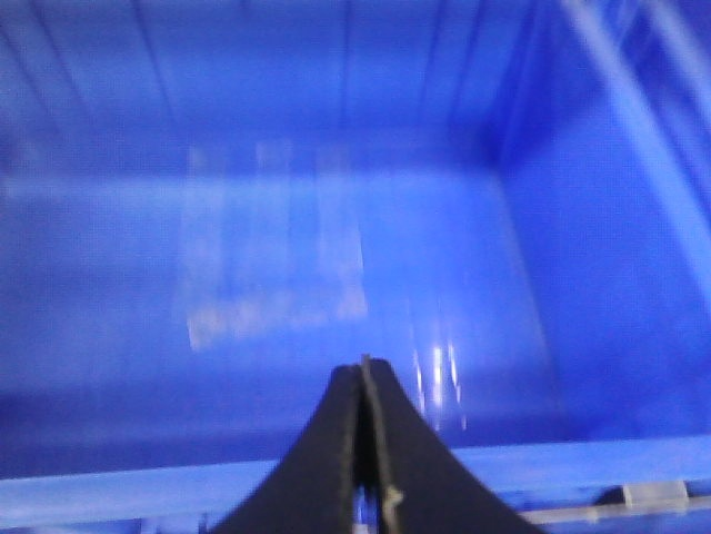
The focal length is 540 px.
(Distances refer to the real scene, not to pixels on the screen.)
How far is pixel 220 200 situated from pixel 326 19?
155 mm

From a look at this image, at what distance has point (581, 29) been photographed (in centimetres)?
32.1

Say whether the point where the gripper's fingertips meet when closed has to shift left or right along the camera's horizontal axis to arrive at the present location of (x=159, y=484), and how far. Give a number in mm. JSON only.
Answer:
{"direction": "left", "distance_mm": 66}

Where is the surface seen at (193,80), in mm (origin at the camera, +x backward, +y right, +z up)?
(-396, -120, 126)

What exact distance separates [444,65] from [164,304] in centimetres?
26.7

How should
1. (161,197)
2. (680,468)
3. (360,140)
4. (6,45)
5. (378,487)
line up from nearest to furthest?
(378,487) < (680,468) < (6,45) < (161,197) < (360,140)

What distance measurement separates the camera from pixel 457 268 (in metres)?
0.412

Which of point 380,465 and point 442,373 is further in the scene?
point 442,373

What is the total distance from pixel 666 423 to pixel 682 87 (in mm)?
172

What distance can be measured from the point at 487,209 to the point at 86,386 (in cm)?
31.6

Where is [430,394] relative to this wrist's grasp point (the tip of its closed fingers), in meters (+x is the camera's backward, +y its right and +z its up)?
(-0.250, 0.047, -0.062)

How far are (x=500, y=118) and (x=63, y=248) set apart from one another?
1.114 feet

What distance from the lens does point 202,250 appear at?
40.4 centimetres

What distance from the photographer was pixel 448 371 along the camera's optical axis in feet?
1.234

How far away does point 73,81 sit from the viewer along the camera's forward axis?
1.276ft

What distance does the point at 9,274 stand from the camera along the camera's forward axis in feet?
1.247

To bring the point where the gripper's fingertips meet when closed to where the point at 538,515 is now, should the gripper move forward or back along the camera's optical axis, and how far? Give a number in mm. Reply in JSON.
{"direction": "forward", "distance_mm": 84}

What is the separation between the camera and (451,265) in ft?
1.356

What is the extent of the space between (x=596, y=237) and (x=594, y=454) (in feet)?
0.516

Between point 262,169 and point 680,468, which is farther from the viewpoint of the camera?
point 262,169

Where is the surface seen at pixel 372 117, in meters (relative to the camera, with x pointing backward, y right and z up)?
(-0.441, 0.010, 0.112)

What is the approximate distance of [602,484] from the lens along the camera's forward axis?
18.1cm

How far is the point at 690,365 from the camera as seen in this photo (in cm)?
24.6

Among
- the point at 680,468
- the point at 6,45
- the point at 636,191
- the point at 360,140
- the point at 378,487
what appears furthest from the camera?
the point at 360,140

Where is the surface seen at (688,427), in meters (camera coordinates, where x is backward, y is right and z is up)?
(-0.249, 0.149, -0.078)

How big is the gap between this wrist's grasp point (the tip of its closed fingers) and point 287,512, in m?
0.052

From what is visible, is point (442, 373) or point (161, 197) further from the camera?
point (161, 197)
